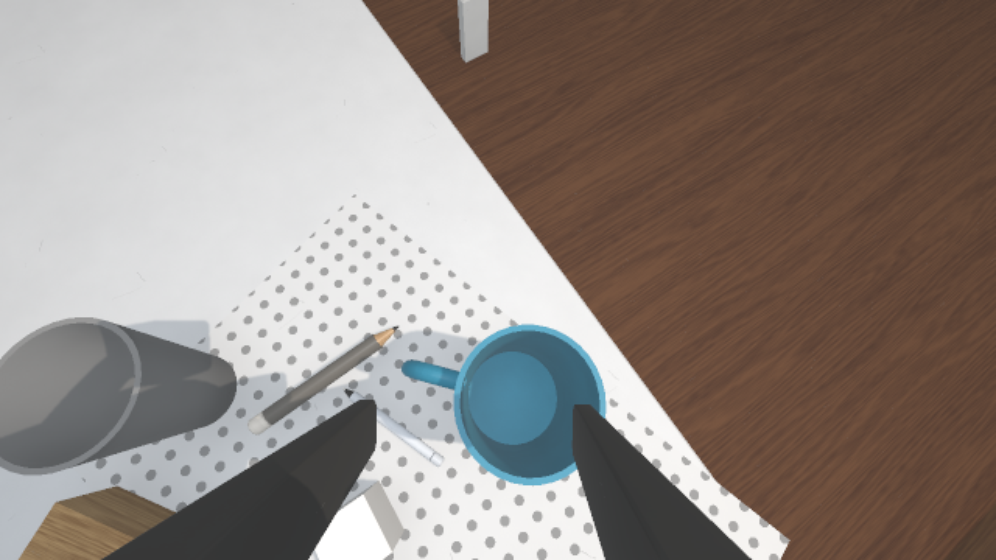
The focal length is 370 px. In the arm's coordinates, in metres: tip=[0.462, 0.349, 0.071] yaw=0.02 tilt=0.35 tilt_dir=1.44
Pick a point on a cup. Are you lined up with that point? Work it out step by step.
Cup: at (92, 389)
Spot straight below the gripper: (478, 406)
Gap right in the picture: about -0.233 m
Gap up in the picture: about 0.009 m
Picture right, in the arm's axes = (cos(yaw), sin(yaw)) = (cos(0.02), sin(0.02)) = (1.000, 0.020)
Picture up, in the arm's axes = (-sin(yaw), cos(yaw)) = (-0.020, 1.000)
Move = gap right * picture right + gap up * picture up = -0.233 * (1.000, 0.020) + 0.009 * (-0.020, 1.000) = (-0.233, 0.004) m
Target = tip + move = (0.462, 0.349) + (-0.233, 0.004) = (0.229, 0.353) m
Length of the move = sqrt((-0.233)^2 + 0.004^2) = 0.233 m
Lined up (within 0.02 m)? 0.233 >= 0.02, so no
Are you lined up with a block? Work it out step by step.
Block: at (361, 529)
Spot straight below the gripper: (478, 406)
Gap right in the picture: about -0.066 m
Gap up in the picture: about -0.069 m
Picture right, in the arm's axes = (cos(yaw), sin(yaw)) = (cos(0.02), sin(0.02)) = (1.000, 0.020)
Picture up, in the arm's axes = (-sin(yaw), cos(yaw)) = (-0.020, 1.000)
Move = gap right * picture right + gap up * picture up = -0.066 * (1.000, 0.020) + (-0.069) * (-0.020, 1.000) = (-0.065, -0.070) m
Target = tip + move = (0.462, 0.349) + (-0.065, -0.070) = (0.397, 0.279) m
Length of the move = sqrt((-0.065)^2 + (-0.070)^2) = 0.096 m
Lined up (within 0.02 m)? 0.096 >= 0.02, so no
